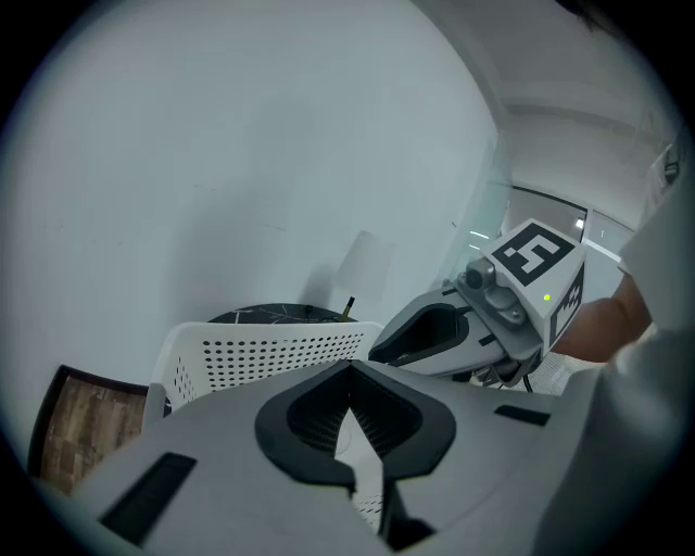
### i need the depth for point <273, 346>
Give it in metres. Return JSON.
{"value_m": 0.225}

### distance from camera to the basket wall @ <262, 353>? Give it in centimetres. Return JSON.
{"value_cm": 21.9}

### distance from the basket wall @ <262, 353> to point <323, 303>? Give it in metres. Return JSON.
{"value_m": 0.522}

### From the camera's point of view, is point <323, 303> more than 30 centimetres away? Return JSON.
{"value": true}

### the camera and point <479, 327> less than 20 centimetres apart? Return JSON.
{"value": true}

